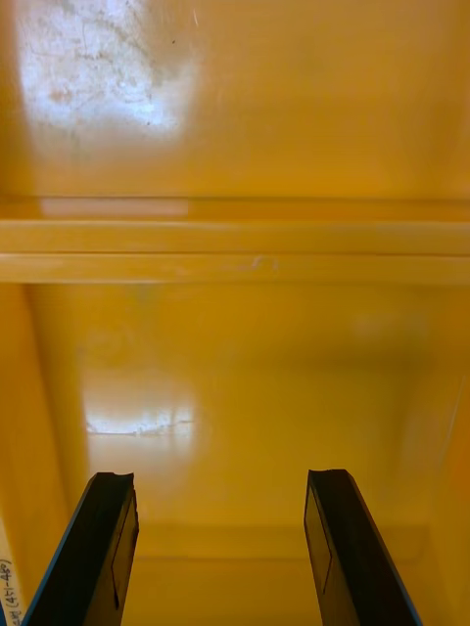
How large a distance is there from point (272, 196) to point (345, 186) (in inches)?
1.70

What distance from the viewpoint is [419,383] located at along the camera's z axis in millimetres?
271

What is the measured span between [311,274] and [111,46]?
6.43 inches

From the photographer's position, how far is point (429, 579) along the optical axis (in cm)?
31.8

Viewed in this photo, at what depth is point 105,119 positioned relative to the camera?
0.713 ft

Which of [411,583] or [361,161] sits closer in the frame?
[361,161]

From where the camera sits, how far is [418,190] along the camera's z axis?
0.23 metres

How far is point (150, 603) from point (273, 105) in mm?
378

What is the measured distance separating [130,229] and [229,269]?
0.05 meters

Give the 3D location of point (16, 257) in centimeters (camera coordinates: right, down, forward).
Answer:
(-9.8, -2.1, 17.9)

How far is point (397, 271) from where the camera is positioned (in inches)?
6.99

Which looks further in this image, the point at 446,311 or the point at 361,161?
the point at 446,311

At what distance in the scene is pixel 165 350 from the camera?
0.27 metres

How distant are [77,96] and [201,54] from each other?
0.07 meters

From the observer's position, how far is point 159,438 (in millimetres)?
291

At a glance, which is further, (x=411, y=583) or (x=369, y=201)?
(x=411, y=583)

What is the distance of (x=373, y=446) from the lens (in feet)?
0.95

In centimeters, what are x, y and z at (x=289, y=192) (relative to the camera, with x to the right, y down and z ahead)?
(3.8, -6.7, 22.9)

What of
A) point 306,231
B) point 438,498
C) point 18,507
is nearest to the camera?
point 306,231

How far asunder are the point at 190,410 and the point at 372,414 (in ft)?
0.44

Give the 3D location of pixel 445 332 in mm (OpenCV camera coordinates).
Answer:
(148, 19, 257)

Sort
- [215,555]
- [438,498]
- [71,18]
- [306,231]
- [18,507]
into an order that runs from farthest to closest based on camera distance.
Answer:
[215,555] > [438,498] > [18,507] > [71,18] > [306,231]

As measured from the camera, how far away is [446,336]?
25.8 cm
